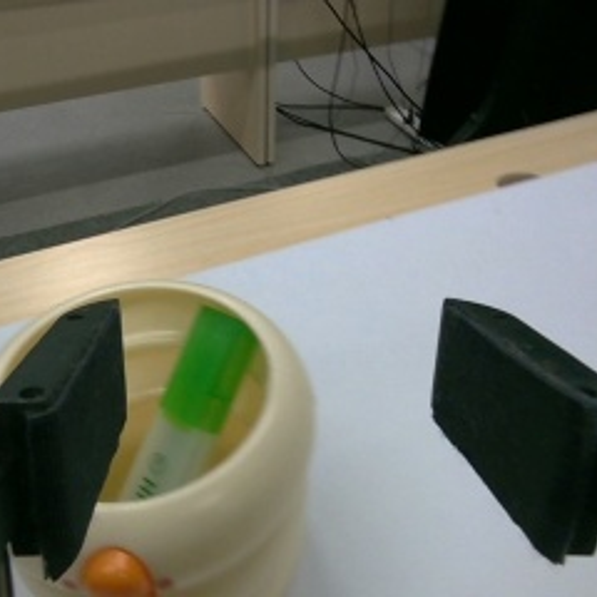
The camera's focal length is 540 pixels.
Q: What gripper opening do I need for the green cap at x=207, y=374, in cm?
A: About 2.1 centimetres.
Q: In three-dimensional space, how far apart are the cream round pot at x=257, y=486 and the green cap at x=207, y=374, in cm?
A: About 4.8 centimetres.
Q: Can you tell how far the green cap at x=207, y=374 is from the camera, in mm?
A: About 174 millimetres.
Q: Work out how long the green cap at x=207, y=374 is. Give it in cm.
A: About 3.8 centimetres.
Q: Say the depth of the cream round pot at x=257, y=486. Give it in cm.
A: About 13.4 centimetres.
